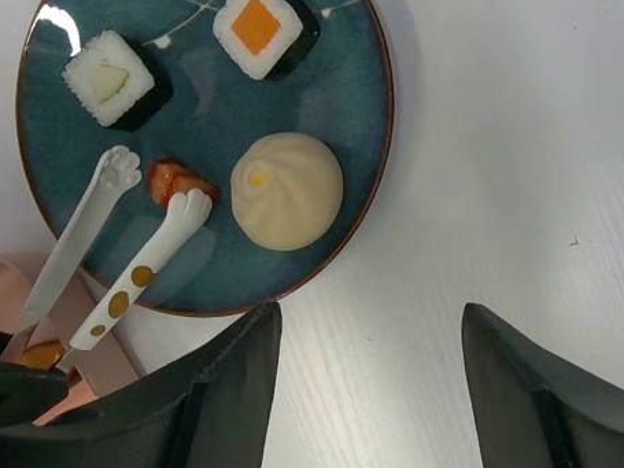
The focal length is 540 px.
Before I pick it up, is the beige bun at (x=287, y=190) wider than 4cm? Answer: Yes
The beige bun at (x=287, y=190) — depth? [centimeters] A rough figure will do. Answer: 25cm
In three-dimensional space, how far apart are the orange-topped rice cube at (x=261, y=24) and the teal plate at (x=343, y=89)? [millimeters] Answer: 50mm
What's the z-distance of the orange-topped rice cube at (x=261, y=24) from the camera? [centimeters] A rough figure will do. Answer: 26cm
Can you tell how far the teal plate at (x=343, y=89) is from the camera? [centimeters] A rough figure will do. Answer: 27cm
